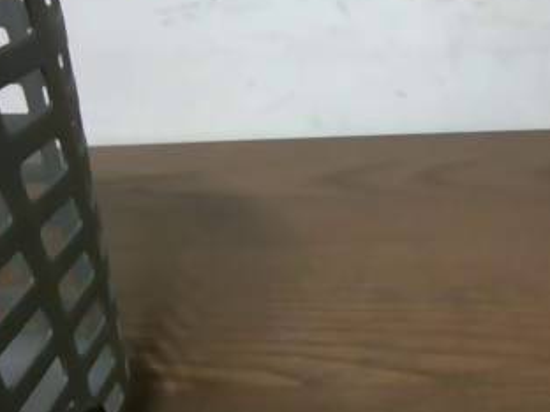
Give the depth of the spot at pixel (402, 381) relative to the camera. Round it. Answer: Roughly 0.30 meters.
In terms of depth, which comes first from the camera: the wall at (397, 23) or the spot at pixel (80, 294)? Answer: The spot at pixel (80, 294).
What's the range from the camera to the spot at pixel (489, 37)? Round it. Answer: Roughly 0.55 meters.
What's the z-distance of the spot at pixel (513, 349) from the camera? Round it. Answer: Roughly 0.31 meters.
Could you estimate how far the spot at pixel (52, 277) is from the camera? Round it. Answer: Roughly 0.20 meters.
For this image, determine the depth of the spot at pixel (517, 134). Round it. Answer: Roughly 0.57 meters.
